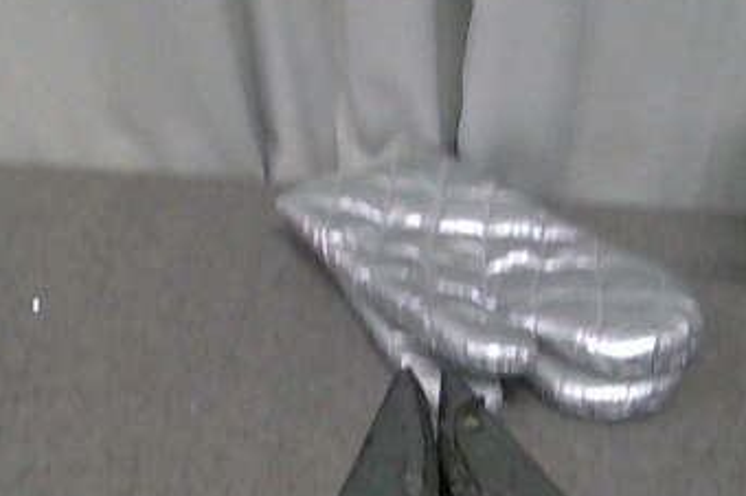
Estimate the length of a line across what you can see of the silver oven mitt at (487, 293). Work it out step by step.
True size ≈ 28.0 cm
Endpoints: (285, 192), (672, 385)
Size in pixels = √((672 - 285)² + (385 - 192)²) = 432 px
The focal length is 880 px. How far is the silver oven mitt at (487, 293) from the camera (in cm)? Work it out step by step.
Depth = focal length · true size / size in pixels = 880 · 28.0 / 432 = 57.0 cm
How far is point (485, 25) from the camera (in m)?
0.607
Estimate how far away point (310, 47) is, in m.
0.660
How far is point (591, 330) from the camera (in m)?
0.492
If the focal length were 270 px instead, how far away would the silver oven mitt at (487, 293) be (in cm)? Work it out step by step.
Depth = focal length · true size / size in pixels = 270 · 28.0 / 432 = 17.5 cm
